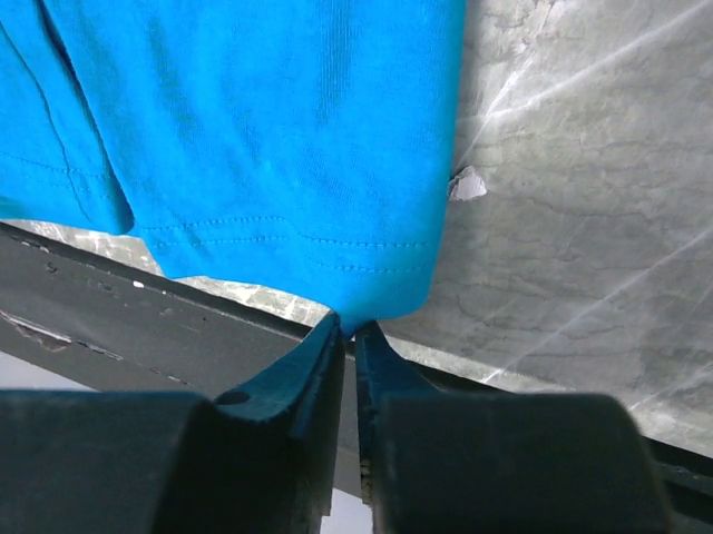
the small white scrap at (466,186) z-depth (inches) = 4
the spot at pixel (36,27) z distance from camera (inches) = 5
depth order the spot at pixel (173,387) vs the spot at pixel (504,288) - farther = spot at pixel (173,387)
the spot at pixel (194,38) compared to the spot at pixel (587,39), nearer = spot at pixel (587,39)
camera range to the spot at pixel (113,98) (inches) = 5
the spot at pixel (113,98) to the spot at pixel (587,39) straight line (inches) = 5
range the spot at pixel (173,387) to the small white scrap at (466,186) (inches) = 8
direct distance the spot at pixel (36,27)–the spot at pixel (504,288) (inches) = 6
